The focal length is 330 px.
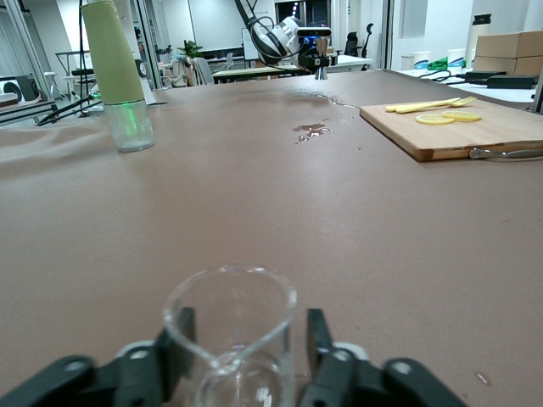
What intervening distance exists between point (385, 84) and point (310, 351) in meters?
1.154

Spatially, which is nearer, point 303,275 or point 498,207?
point 303,275

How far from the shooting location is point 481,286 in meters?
0.202

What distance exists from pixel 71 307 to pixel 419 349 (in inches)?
8.44

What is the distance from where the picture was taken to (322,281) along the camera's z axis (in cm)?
22.0

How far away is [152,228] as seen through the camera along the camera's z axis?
30.9 cm

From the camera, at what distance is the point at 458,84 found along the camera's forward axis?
39.54 inches

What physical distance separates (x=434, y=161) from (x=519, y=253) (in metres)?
0.204

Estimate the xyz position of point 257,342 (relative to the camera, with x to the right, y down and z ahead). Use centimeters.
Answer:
(-0.8, 7.0, 16.7)

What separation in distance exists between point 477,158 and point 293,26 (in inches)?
34.95

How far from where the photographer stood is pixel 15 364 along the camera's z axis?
0.178m

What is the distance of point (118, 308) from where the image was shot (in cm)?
21.2

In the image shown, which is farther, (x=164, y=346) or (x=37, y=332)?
(x=37, y=332)

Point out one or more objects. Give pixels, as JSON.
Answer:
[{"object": "glass beaker", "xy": [229, 340]}]

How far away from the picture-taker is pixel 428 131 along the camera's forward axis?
476mm

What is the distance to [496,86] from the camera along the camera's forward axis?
3.023 feet

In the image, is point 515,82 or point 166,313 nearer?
point 166,313

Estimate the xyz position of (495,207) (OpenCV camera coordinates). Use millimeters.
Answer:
(198, 2, 290)
